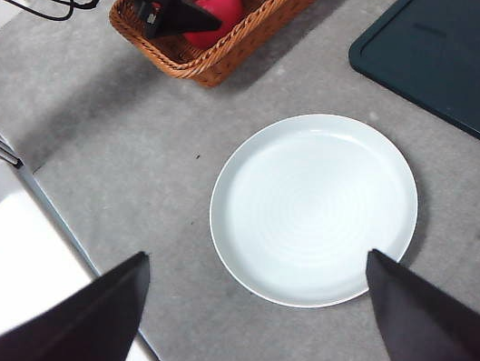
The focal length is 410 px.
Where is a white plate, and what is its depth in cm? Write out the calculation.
Location: (224, 222)
Edge pixels: (210, 210), (417, 210)
Span in the image = 417 − 210 = 207 px
Real span ≈ 18.4 cm
Depth = focal length × real span / span in the image = 410 × 18.4 / 207 = 36.4 cm
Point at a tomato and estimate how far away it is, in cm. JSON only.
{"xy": [219, 3], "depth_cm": 46.5}
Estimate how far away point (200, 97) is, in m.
0.486
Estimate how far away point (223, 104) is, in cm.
47.1
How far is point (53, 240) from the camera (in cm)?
44.6
